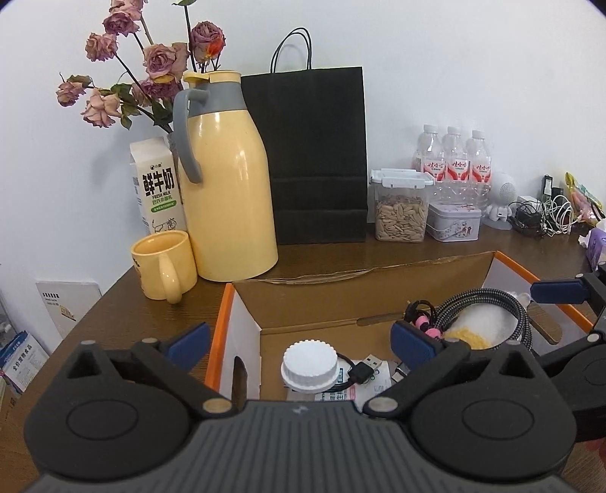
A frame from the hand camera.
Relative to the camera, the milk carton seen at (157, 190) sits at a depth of 0.449 m.
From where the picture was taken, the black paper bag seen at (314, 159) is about 0.486 m away.
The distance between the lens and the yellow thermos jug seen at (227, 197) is 0.374 m.
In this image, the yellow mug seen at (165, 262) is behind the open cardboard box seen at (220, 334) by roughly 0.137 m.
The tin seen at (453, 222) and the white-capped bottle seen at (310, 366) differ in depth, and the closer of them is the white-capped bottle.
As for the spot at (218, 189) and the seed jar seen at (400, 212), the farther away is the seed jar seen at (400, 212).
